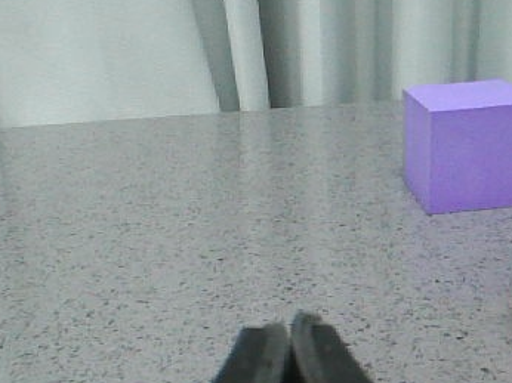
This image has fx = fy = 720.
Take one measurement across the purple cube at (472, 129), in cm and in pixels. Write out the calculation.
Real size ~ 7.5 cm
Edge pixels: (471, 83), (474, 209)
Apparent size = sqrt((474 - 471)**2 + (209 - 83)**2) = 126 px
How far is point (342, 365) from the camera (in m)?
0.10
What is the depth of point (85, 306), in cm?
33.1
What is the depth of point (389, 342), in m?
0.29
